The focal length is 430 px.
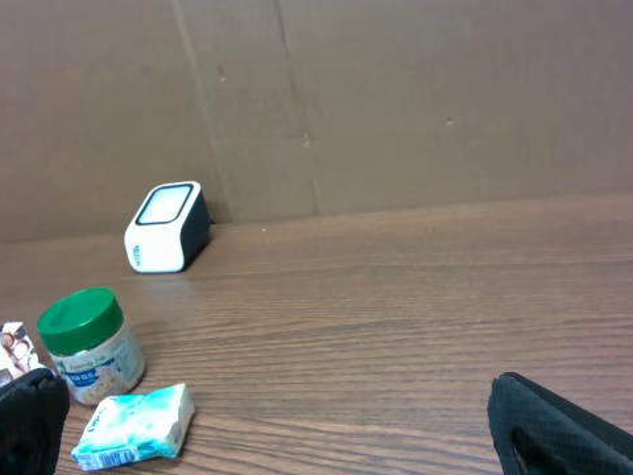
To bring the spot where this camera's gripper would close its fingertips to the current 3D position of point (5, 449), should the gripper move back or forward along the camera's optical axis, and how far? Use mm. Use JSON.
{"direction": "back", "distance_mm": 23}

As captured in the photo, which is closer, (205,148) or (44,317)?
(44,317)

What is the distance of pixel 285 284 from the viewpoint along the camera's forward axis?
1.621 feet

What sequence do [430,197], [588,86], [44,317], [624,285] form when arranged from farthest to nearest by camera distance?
1. [430,197]
2. [588,86]
3. [624,285]
4. [44,317]

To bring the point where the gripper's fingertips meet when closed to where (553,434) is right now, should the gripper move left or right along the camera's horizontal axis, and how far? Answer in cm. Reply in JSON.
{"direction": "right", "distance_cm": 4.8}

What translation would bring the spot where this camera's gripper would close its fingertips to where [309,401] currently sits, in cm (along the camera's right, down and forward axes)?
(0.1, 9.3, 23.7)

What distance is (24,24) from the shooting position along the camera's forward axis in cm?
61.9

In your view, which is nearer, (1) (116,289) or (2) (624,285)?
(2) (624,285)

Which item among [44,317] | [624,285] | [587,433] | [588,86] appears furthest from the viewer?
[588,86]

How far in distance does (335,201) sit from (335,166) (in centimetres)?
5.3

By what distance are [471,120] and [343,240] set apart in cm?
22.2

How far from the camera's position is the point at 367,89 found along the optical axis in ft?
1.845

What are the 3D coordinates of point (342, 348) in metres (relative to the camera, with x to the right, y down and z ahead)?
(0.022, 0.098, 0.379)

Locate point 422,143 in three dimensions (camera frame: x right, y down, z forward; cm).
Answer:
(14.0, -12.5, 57.9)

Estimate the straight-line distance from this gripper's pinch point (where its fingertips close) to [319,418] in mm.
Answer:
242

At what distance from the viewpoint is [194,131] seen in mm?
639

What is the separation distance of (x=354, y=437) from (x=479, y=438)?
0.265 feet

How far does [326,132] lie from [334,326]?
298 mm

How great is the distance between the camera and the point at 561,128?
539 mm

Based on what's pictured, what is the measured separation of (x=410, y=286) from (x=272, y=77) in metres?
0.338

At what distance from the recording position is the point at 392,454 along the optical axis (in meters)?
0.282

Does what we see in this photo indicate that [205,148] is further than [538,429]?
Yes

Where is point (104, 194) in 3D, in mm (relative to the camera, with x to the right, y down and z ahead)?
(-376, -76, 732)

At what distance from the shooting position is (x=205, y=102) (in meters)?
0.614

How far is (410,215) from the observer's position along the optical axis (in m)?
0.601

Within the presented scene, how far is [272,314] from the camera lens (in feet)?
1.457

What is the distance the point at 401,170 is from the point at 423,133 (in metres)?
0.058
